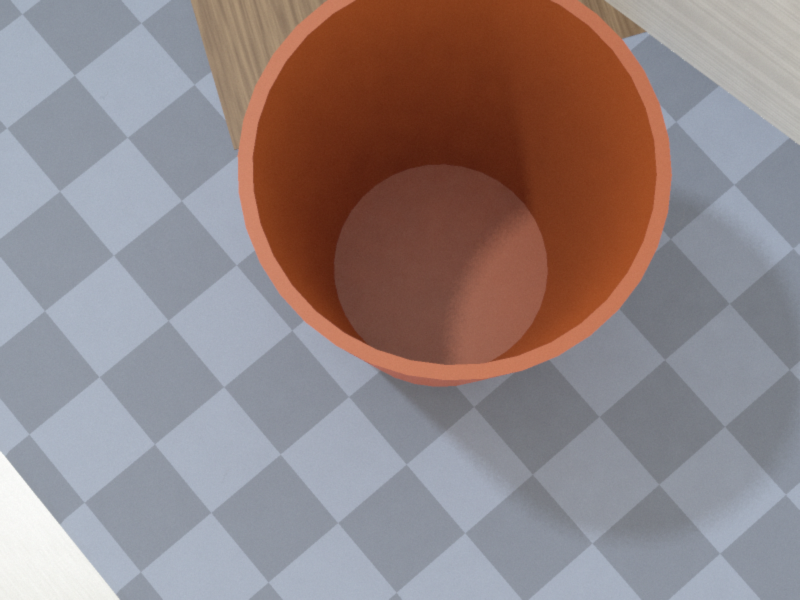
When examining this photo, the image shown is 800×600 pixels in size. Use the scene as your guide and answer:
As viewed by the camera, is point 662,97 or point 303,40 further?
point 662,97

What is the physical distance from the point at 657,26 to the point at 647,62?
1.1cm

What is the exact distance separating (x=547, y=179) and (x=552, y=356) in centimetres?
9.0

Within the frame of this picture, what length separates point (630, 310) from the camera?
413 mm

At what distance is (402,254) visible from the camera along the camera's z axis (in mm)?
412

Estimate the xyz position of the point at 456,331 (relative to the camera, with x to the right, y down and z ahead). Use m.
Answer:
(0.014, 0.008, 0.408)

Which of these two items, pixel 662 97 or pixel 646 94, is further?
pixel 662 97

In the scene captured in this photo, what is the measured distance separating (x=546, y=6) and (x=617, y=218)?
49 millimetres

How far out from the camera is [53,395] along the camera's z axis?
16.07 inches

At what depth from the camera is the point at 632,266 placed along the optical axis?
1.038 feet

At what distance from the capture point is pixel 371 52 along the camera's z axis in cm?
35.1

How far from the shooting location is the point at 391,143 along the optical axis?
0.398 meters

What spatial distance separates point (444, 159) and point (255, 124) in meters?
0.101

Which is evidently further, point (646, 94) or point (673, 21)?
point (673, 21)

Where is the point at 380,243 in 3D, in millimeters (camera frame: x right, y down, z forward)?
(-5, -15, 412)

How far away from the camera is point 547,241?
40.9cm

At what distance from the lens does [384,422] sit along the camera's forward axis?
407mm

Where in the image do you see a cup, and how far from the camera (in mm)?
(454, 180), 416 mm
